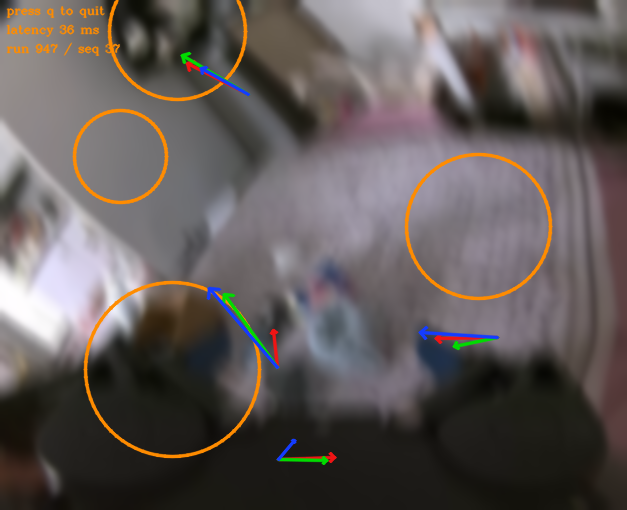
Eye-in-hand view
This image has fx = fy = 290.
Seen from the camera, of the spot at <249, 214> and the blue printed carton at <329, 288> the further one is the spot at <249, 214>.
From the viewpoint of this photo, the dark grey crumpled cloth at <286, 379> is 328 mm away.
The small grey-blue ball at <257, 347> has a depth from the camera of 403 mm.
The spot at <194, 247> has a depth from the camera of 1494 mm.
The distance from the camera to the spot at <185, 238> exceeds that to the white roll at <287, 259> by 1048 mm.
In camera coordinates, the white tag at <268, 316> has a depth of 422 mm.
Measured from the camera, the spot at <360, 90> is 715 mm away.
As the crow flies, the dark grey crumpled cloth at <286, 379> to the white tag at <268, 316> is 117 mm.
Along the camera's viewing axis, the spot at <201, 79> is 1282 mm out.
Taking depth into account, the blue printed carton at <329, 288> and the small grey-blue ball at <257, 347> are 140 mm apart.
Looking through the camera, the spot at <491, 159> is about 388 mm away.
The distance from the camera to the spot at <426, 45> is 384 mm.
